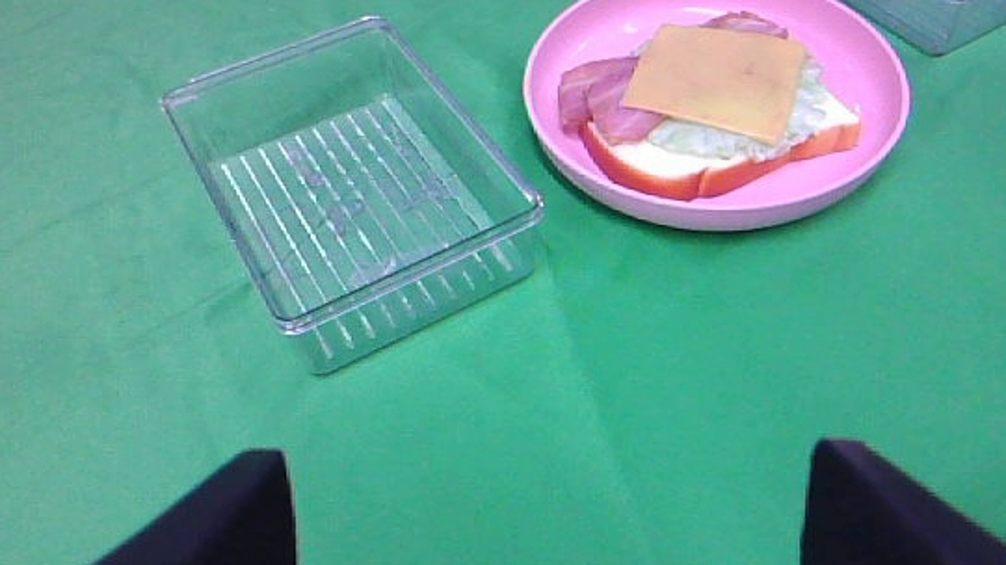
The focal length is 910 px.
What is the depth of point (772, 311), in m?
0.444
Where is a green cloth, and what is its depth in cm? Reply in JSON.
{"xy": [551, 489], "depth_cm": 38.8}
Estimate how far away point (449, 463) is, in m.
0.398
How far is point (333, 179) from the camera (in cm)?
51.7
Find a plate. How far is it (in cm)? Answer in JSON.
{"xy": [616, 19], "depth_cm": 57.3}
